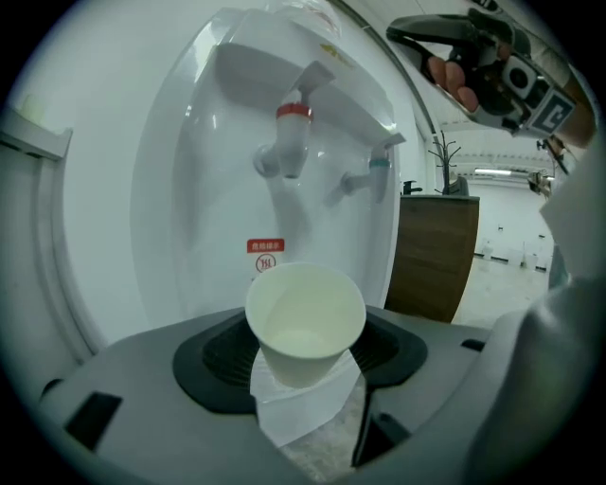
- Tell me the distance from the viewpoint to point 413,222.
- About 56.0 cm.
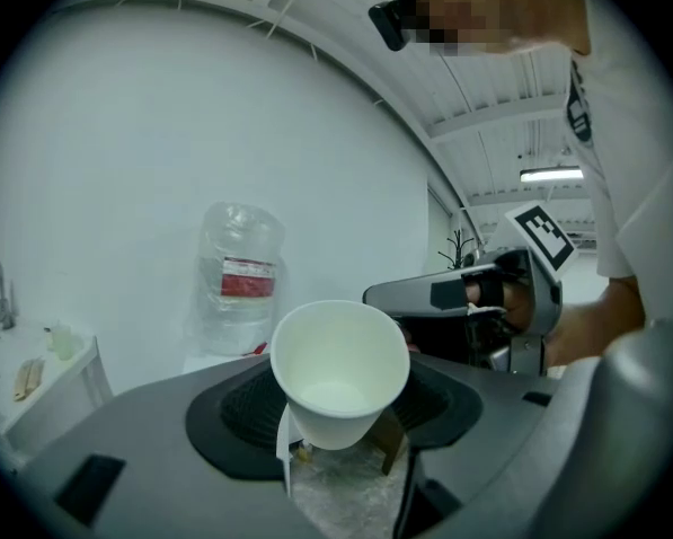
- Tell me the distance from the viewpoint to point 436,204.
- About 235.7 cm.
